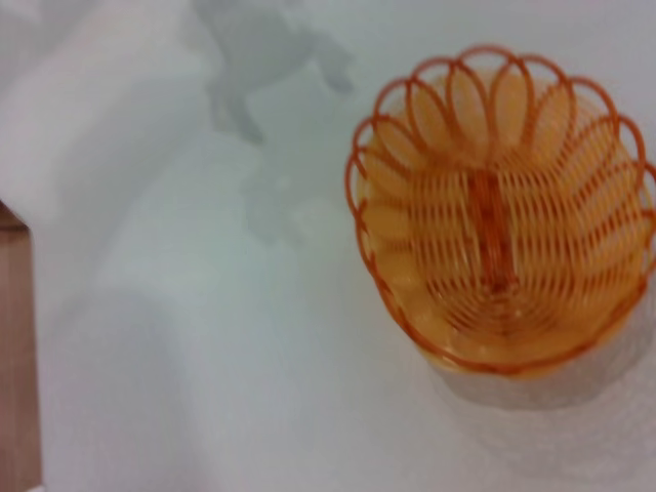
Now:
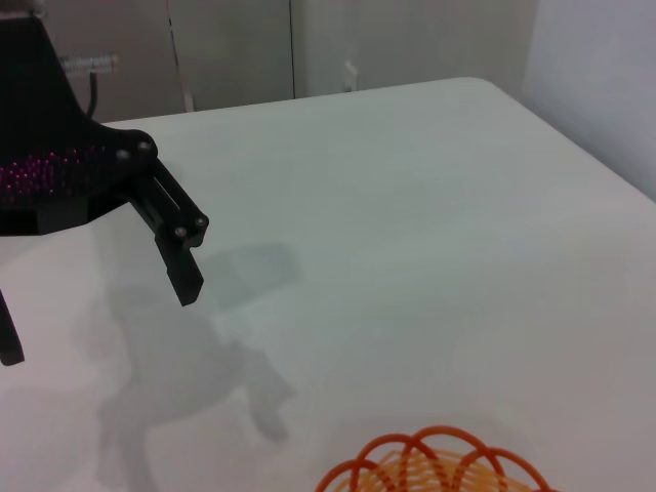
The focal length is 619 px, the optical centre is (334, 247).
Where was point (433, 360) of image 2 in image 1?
[476, 19]
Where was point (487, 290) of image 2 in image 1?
out of view
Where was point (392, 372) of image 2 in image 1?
[439, 33]
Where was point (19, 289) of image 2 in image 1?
[117, 10]
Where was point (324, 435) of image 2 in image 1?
[383, 84]
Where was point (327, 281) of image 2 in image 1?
out of view
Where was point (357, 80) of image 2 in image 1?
out of view
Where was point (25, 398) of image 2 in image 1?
[144, 84]
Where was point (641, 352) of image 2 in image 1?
out of view
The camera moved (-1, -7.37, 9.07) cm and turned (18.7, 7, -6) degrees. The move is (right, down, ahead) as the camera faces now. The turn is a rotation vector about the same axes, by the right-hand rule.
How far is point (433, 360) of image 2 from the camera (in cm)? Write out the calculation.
In image 1: (476, 19)
Lens distortion: small
With the camera's turn undone = (476, 19) rotated by (-18.7, -7, 6) degrees = (403, 244)
Parallax in y = 244 - 360 = -116 px
Pixels from centre = 244 - 247 = -3 px
Depth = (focal length · move down - pixels from centre · move ahead) / parallax = (619 · (-7.37) - (-3) · 9.07) / (-116) = (-4562.03 - (-27.21)) / (-116) = -4534.82 / (-116) = 39.1 cm
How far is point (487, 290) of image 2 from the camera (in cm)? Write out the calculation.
In image 1: out of view, so can't triangulate
Estimated depth ≈ 45.1 cm
